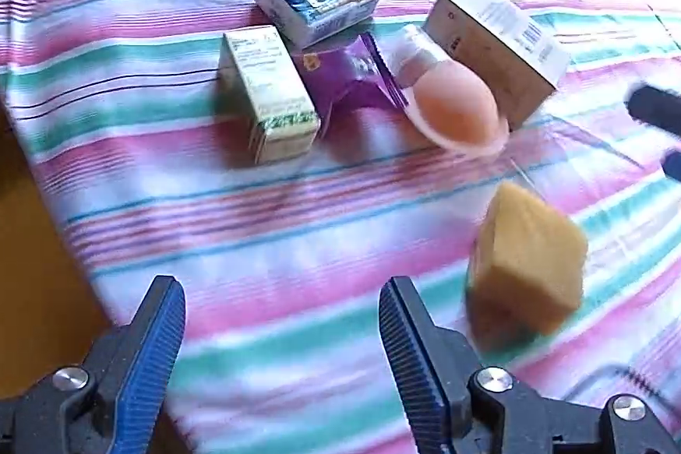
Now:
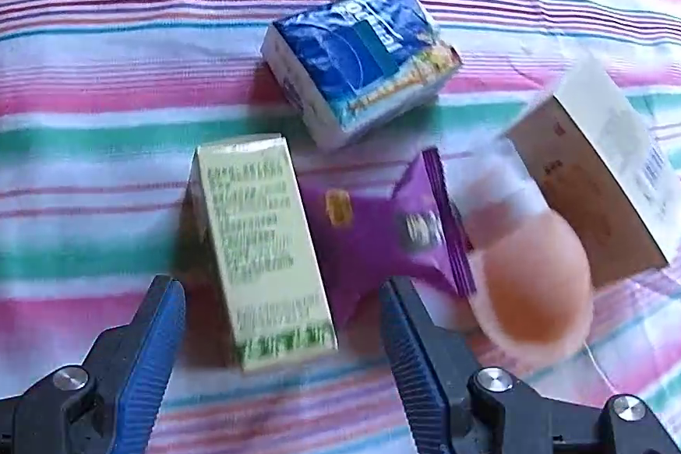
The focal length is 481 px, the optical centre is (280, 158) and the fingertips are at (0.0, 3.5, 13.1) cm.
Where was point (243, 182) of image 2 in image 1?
[253, 46]
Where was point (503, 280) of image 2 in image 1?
[427, 98]
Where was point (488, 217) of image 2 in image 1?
[411, 67]
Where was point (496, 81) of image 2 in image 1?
[415, 8]
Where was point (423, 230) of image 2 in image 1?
[363, 65]
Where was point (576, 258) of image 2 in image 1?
[477, 85]
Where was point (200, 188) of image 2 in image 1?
[229, 53]
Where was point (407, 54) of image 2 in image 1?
out of view
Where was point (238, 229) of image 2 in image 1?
[253, 67]
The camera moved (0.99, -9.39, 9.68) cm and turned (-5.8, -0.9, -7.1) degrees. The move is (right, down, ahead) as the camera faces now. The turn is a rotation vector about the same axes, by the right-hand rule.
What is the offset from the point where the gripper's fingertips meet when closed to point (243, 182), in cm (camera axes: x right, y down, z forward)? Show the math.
Same point in image 1: (253, 46)
Lens distortion: small
With the camera's turn undone = (253, 46) rotated by (5.8, 0.9, 7.1) degrees = (277, -9)
Shift in y = -9 - 182 = -191 px
Pixels from centre = -9 - 158 = -167 px
Depth = (focal length * move down - pixels from centre * move ahead) / shift = (481 * (-9.39) - (-167) * 9.68) / (-191) = (-4516.59 - (-1616.56)) / (-191) = -2900.03 / (-191) = 15.2 cm
Right of the camera = (x - centre x) * depth / focal length = (243 - 280) * 15.2 / 481 = -1.2 cm
Down from the camera = (y - centre y) * depth / focal length = (182 - 158) * 15.2 / 481 = 0.8 cm
From the fingertips = (right, down, depth) - fingertips = (-1.2, 0.8, 15.2) - (0.0, 3.5, 13.1) = (-1.2, -2.7, 2.1) cm
Would closing now pinch that exact spot? no
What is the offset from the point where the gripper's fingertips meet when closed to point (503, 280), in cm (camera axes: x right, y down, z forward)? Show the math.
Same point in image 1: (427, 98)
Lens distortion: too large to triangulate
Depth by eye ≈ 15.9 cm
Right of the camera ≈ 8.2 cm
Down from the camera ≈ 4.5 cm
From the fingertips = (right, down, depth) - fingertips = (8.2, 4.5, 15.9) - (0.0, 3.5, 13.1) = (8.2, 1.0, 2.8) cm
Would closing now pinch that exact spot? no
